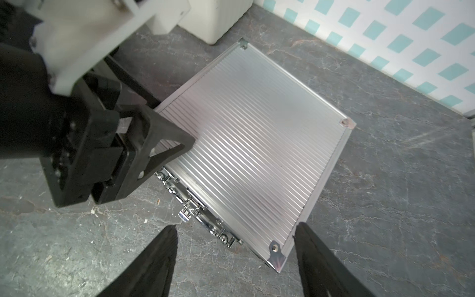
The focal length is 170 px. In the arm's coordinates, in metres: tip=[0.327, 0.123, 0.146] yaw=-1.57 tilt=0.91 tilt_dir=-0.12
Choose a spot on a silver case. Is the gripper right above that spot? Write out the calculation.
Silver case: at (271, 133)
Where the gripper would land: (220, 232)
Offset right in the image ≈ 0.058 m
Offset up in the image ≈ 0.107 m
Image right, in the arm's axes = (cos(yaw), sin(yaw)) = (cos(-1.57), sin(-1.57)) = (0.001, -1.000)
Image up, in the arm's axes = (-sin(yaw), cos(yaw)) = (1.000, 0.001)
Move = offset right * image right + offset up * image up = 0.058 * (0.001, -1.000) + 0.107 * (1.000, 0.001) = (0.107, -0.058) m
New position = tip + move = (0.327, 0.123) + (0.107, -0.058) = (0.434, 0.065) m
Length of the move = sqrt(0.107^2 + (-0.058)^2) = 0.122 m
Lined up (within 0.02 m)? 0.122 >= 0.02, so no
